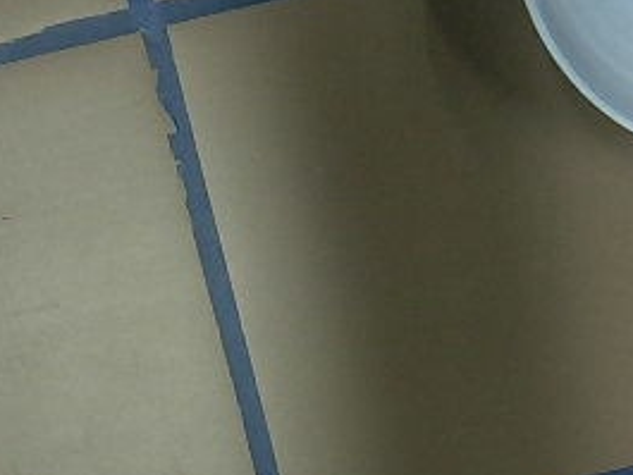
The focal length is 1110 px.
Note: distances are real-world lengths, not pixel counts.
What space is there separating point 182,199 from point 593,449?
0.21 metres

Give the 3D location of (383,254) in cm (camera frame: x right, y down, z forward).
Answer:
(2.8, 0.7, 46.0)

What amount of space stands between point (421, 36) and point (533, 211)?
0.09 metres

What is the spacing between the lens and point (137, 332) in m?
0.47

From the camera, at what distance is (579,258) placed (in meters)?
0.46

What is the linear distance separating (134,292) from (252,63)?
107 mm

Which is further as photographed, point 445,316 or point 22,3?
point 445,316

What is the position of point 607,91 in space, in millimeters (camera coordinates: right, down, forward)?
(111, -55, 425)

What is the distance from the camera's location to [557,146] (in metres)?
0.45

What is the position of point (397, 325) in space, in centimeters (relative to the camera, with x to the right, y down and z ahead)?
(3.4, 3.7, 46.8)

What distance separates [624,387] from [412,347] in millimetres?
94

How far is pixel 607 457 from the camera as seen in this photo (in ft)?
1.60

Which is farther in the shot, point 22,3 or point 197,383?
point 197,383

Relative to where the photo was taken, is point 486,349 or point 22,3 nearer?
point 22,3

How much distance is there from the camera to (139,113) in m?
0.44

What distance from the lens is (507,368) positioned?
0.47m

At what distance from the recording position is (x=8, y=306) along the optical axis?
46.0 cm

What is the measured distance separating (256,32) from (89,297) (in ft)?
0.42

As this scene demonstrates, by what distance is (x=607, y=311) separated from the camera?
0.47 metres

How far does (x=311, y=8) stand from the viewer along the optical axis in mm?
435

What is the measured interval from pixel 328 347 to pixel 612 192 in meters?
0.13
